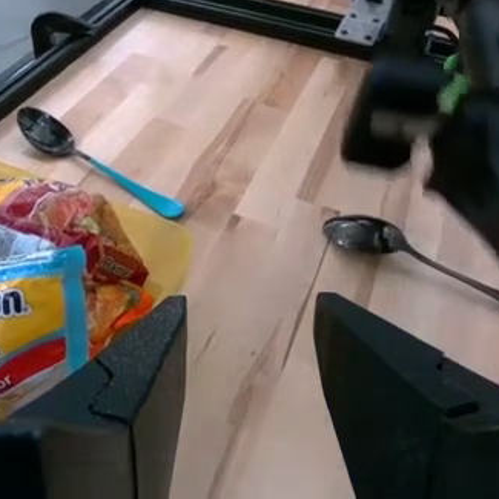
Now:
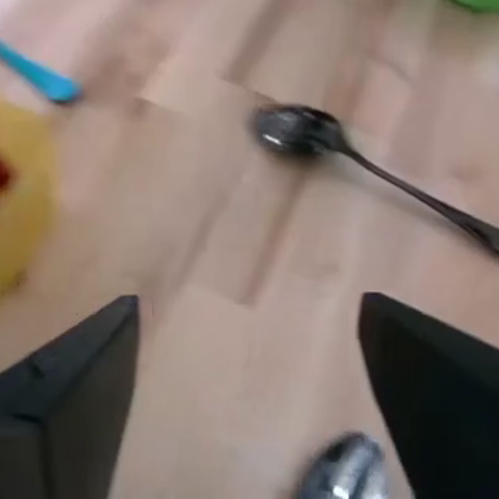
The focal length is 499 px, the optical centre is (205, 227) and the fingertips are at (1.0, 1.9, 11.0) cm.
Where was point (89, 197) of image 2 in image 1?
[202, 291]
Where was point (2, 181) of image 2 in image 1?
[141, 278]
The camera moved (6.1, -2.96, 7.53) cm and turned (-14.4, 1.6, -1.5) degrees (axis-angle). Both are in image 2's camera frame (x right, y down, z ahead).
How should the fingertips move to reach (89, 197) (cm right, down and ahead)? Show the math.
Match in image 1: (202, 291)
Lens distortion: small
Corrected for the turn = (202, 291) rotated by (14.4, -1.6, 1.5) degrees = (188, 165)
Disparity in x = 188 − 89 = 99 px
Pixels from centre = 188 − 205 = -17 px
Depth = (focal length × move right − pixels from centre × move ahead) ÷ disparity = (499 × 6.1 − (-17) × 7.53) ÷ 99 = (3043.9 − (-128.01)) ÷ 99 = 3171.91 ÷ 99 = 32.0 cm
Right of the camera = (x − centre x) × depth ÷ focal length = (89 − 205) × 32.0 ÷ 499 = -7.4 cm
Down from the camera = (y − centre y) × depth ÷ focal length = (197 − 227) × 32.0 ÷ 499 = -1.9 cm
Offset = (right, down, depth) − fingertips = (-7.4, -1.9, 32.0) − (1.0, 1.9, 11.0) = (-8.4, -3.8, 21.0) cm
Would the fingertips close on that exact spot? no
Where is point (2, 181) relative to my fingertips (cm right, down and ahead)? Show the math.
Match in image 1: (141, 278)
Lens distortion: small
Corrected for the turn = (141, 278) rotated by (14.4, -1.6, 1.5) degrees = (127, 150)
Disparity in x = 127 − 2 = 125 px
Pixels from centre = 127 − 205 = -78 px
Depth = (focal length × move right − pixels from centre × move ahead) ÷ disparity = (499 × 6.1 − (-78) × 7.53) ÷ 125 = (3043.9 − (-587.34)) ÷ 125 = 3631.24 ÷ 125 = 29.0 cm
Right of the camera = (x − centre x) × depth ÷ focal length = (2 − 205) × 29.0 ÷ 499 = -11.8 cm
Down from the camera = (y − centre y) × depth ÷ focal length = (181 − 227) × 29.0 ÷ 499 = -2.7 cm
Offset = (right, down, depth) − fingertips = (-11.8, -2.7, 29.0) − (1.0, 1.9, 11.0) = (-12.8, -4.6, 18.0) cm
Would the fingertips close on that exact spot? no
